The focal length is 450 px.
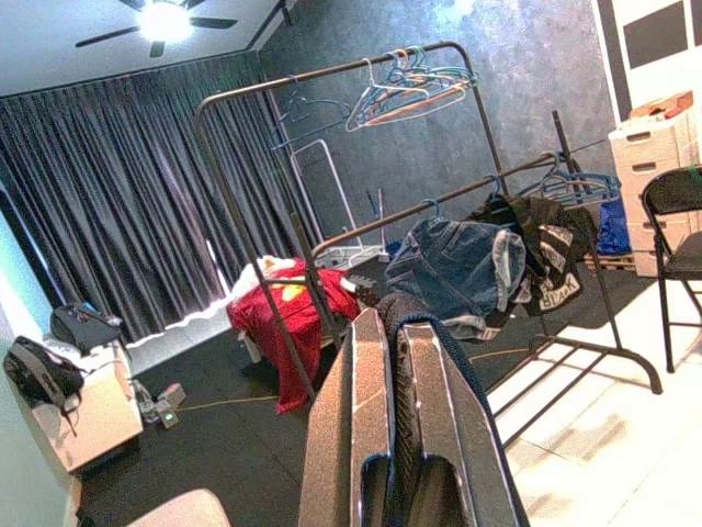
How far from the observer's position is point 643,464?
1179 millimetres

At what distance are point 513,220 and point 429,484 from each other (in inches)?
48.47

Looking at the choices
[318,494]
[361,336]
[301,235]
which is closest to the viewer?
[318,494]

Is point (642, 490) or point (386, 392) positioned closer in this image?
point (386, 392)

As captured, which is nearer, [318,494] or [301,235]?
[318,494]

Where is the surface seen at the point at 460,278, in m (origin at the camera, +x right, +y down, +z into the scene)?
(0.268, 0.044, 1.119)

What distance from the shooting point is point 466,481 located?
0.066 m

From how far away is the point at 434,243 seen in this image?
1.123 meters

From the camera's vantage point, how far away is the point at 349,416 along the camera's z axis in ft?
0.245

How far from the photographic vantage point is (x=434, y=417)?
0.072m

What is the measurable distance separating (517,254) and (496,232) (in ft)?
0.257

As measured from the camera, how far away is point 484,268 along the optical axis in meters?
1.102

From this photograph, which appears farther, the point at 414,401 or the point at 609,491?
the point at 609,491

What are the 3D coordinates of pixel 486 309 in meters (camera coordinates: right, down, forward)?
(0.331, 0.120, 1.106)

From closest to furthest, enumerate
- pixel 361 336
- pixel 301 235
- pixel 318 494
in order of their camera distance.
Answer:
pixel 318 494
pixel 361 336
pixel 301 235

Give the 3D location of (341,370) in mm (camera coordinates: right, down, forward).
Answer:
(-2, 21, 86)

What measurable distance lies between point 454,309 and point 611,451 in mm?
645

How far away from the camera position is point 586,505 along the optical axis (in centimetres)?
112.2

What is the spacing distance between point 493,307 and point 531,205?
0.320 meters

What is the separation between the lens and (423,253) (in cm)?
112.7

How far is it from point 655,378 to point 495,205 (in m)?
0.770

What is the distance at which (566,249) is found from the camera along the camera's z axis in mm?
1181
